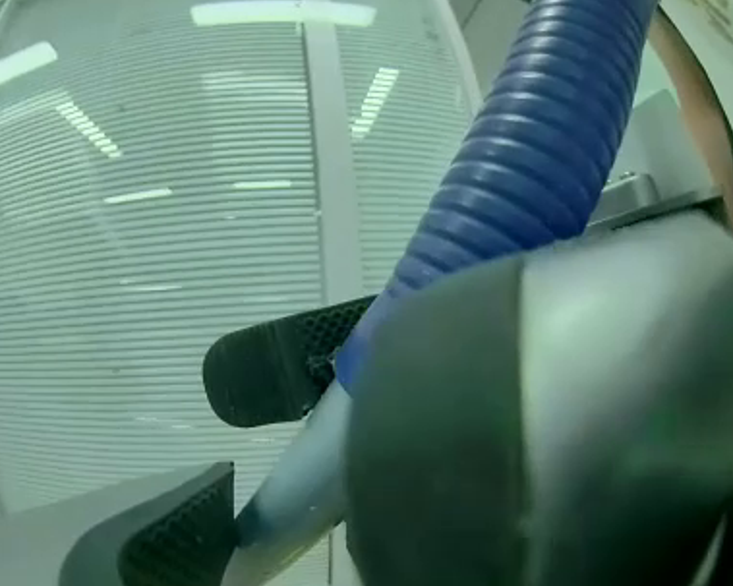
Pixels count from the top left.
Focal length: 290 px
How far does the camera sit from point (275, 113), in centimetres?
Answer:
The depth is 65.5 cm.
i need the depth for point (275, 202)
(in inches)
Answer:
Roughly 25.6 in.
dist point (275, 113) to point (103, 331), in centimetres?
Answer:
About 69.6 cm, straight-line.
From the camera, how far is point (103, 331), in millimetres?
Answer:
About 504 mm from the camera.
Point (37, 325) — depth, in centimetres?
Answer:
Its depth is about 43.6 cm.
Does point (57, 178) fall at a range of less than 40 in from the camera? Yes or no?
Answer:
yes
